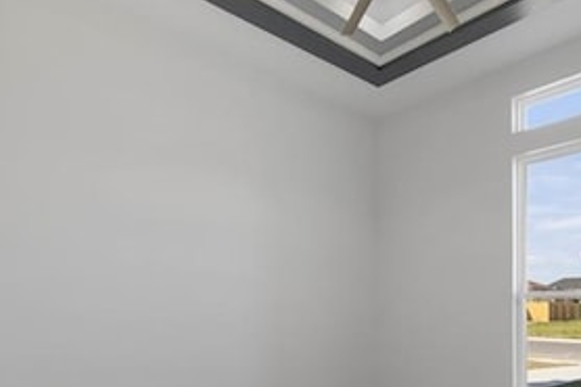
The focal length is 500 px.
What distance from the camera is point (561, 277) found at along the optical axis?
313 centimetres

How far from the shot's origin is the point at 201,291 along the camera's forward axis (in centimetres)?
346

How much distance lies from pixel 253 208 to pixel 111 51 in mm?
1262

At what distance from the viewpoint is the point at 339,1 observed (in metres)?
3.54

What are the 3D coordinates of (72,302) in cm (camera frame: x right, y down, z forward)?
(-117, 65, 299)

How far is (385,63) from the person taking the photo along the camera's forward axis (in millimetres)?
3913

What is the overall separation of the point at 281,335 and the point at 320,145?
1614 mm

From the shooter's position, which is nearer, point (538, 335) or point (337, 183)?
point (538, 335)

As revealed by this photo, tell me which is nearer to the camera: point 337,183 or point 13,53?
point 13,53

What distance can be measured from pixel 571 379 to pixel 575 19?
91.5 inches

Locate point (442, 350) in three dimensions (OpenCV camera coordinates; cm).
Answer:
(124, 128, 371)

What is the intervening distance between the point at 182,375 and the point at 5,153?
5.12ft

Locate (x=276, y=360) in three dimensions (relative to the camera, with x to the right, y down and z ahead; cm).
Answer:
(-8, 130, 369)

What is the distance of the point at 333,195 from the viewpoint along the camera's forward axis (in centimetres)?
432

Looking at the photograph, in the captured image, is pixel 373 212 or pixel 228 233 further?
pixel 373 212

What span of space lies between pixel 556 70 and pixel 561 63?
4 cm

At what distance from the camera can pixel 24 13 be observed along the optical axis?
3.18 meters

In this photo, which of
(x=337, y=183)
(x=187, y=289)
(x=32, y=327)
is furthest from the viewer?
(x=337, y=183)

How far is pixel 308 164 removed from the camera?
4.21 m

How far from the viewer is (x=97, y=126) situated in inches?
129

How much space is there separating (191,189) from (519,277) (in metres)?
2.38

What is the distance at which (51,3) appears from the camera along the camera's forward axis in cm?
326

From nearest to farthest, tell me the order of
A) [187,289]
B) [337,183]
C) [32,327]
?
[32,327] → [187,289] → [337,183]
